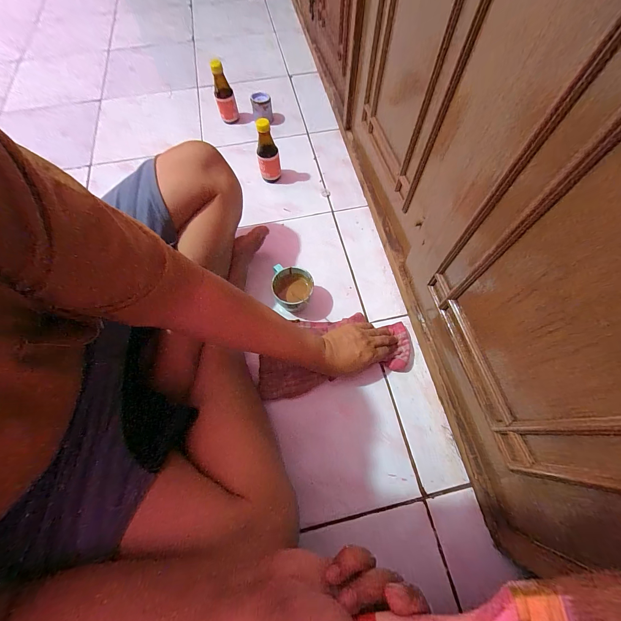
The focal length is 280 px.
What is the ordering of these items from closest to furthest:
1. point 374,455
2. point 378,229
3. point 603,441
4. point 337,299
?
point 603,441, point 374,455, point 337,299, point 378,229

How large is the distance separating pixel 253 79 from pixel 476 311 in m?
1.167

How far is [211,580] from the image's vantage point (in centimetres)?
21.6

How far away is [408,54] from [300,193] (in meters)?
0.522

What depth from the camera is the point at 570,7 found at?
12.65 inches

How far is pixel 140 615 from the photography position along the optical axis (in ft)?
0.724

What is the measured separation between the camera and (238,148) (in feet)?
2.630

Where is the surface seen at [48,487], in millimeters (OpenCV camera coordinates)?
(-271, 183, 291)

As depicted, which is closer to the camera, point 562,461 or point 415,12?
point 562,461

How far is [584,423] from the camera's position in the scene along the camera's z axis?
0.245m

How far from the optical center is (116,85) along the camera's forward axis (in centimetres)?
109.3

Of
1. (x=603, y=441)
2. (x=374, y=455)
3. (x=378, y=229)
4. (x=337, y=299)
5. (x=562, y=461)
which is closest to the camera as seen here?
(x=603, y=441)

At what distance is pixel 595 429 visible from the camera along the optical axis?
0.237 m

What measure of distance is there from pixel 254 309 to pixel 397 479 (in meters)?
0.354

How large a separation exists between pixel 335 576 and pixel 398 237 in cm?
54.1

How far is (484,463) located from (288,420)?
31.6 centimetres

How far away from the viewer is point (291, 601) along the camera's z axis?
0.187m

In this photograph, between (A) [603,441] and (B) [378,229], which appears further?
(B) [378,229]

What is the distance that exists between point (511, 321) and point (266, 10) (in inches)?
62.35

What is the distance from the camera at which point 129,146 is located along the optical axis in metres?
1.060

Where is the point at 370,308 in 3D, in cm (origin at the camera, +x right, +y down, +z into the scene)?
(12.5, -0.5, 56.4)

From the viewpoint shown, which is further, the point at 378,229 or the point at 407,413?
the point at 378,229

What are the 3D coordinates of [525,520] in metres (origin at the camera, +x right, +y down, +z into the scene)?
(0.292, 0.285, 0.371)
